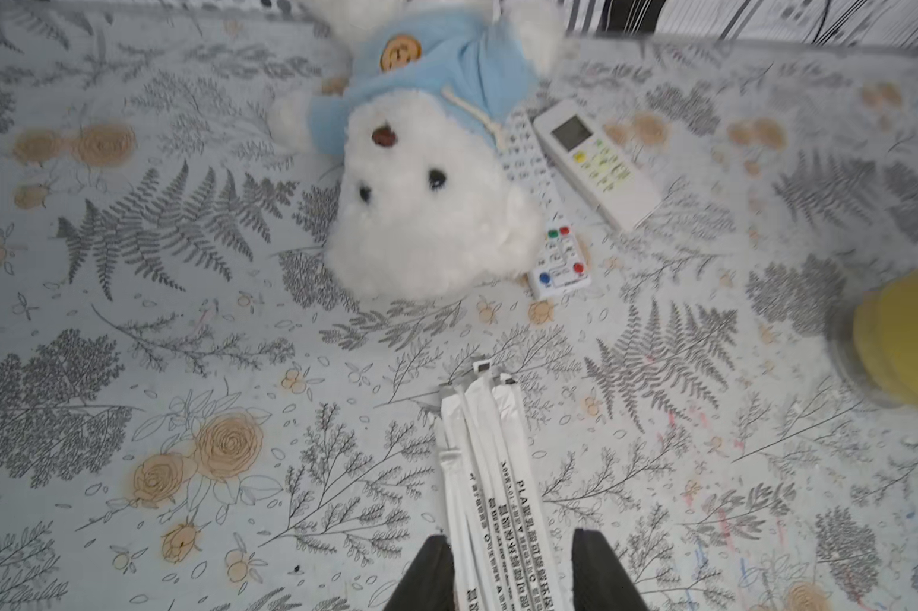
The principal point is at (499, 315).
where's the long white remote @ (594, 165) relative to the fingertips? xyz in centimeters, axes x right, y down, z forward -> (7.7, -18.2, 26.6)
